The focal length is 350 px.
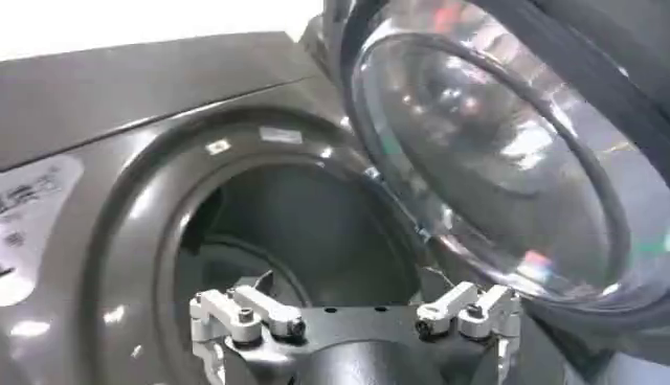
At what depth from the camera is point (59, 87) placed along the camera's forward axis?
0.409 metres

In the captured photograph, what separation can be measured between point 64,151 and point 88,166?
0.103 feet

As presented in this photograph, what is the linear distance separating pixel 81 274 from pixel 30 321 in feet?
0.165

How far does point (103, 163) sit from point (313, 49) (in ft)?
1.818

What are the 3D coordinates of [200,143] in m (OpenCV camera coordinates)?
(-0.189, -0.074, 0.482)

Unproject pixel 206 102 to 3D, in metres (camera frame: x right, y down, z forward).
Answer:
(-0.190, -0.140, 0.506)

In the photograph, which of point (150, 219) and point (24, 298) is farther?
point (150, 219)

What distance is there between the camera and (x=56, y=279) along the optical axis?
1.047 feet

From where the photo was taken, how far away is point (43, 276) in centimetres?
31.6

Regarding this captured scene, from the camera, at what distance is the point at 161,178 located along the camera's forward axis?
42.8cm

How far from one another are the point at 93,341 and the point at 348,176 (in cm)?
42.3

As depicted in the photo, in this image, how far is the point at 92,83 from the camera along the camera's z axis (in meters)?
0.432

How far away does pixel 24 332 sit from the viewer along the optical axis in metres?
0.293

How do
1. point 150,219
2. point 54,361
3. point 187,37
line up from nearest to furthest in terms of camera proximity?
point 54,361 → point 150,219 → point 187,37

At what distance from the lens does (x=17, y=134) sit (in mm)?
364

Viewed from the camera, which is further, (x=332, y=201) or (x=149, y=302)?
(x=332, y=201)

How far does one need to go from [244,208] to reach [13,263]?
26.3cm

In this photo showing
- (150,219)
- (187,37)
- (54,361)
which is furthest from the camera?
(187,37)

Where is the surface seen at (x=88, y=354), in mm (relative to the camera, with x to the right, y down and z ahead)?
(-222, 141, 308)

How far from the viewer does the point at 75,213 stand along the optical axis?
1.158 ft

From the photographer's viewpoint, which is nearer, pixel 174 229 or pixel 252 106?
pixel 174 229

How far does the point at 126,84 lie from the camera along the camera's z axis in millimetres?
454

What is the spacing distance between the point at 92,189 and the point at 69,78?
0.157m
